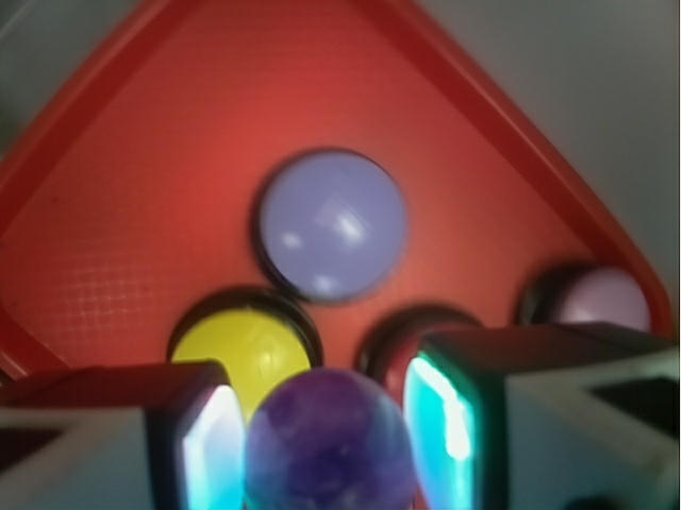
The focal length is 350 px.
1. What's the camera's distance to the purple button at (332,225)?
16.4 cm
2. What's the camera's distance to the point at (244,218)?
19.1 cm
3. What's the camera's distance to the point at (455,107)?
20.0 cm
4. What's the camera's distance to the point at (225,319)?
16.6 cm
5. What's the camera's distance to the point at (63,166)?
17.9 cm
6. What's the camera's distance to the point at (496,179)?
20.6 cm
